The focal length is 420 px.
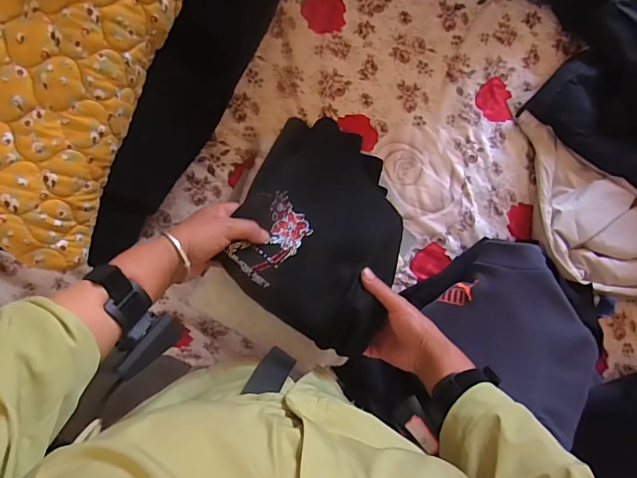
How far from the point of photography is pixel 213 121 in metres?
0.577

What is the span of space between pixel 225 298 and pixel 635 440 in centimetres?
72.1

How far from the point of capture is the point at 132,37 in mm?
392

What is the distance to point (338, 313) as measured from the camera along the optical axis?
48.1 cm

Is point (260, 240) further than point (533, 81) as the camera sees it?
No

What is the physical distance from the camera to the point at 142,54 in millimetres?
411

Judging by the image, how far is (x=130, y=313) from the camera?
1.224 feet

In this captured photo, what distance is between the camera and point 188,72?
21.29 inches

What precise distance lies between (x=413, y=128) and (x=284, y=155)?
0.271m

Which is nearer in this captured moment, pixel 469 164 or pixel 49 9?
pixel 49 9

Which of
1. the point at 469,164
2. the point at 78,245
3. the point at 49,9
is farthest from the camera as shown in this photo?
the point at 469,164

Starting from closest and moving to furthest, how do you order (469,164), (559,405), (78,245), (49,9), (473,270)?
(49,9) < (78,245) < (559,405) < (473,270) < (469,164)

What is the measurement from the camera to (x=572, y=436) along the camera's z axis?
52.7 centimetres

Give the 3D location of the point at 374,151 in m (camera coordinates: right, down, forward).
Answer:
(0.093, -0.146, 0.708)

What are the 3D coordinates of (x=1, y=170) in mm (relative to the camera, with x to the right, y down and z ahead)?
(-281, -61, 375)

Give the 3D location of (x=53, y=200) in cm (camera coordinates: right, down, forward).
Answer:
(-24.9, -3.6, 39.7)

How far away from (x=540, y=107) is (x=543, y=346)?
0.386 m

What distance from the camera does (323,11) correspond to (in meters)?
0.683

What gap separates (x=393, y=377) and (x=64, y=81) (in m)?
0.544

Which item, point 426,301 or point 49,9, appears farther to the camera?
point 426,301

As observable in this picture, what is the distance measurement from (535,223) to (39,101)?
2.338 ft

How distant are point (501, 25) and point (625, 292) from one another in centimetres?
49.8

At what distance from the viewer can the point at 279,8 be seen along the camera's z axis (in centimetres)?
67.9
